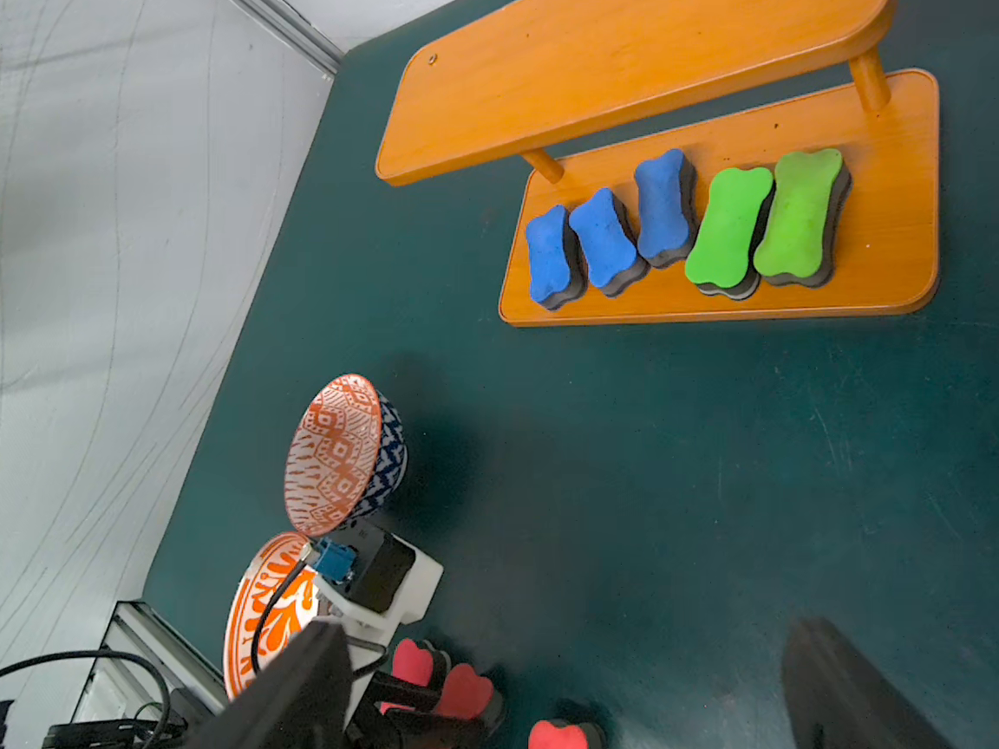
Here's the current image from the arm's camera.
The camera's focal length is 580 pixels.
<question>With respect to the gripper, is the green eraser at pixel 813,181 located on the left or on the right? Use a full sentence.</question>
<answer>In this image, the green eraser at pixel 813,181 sits on the gripper's right.</answer>
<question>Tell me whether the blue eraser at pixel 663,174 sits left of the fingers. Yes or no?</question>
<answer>no</answer>
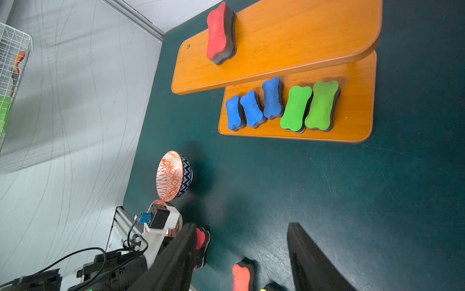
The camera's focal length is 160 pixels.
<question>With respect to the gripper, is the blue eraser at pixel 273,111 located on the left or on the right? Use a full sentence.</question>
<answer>In this image, the blue eraser at pixel 273,111 sits on the gripper's right.</answer>
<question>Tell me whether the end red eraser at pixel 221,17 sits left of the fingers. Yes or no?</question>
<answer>yes</answer>
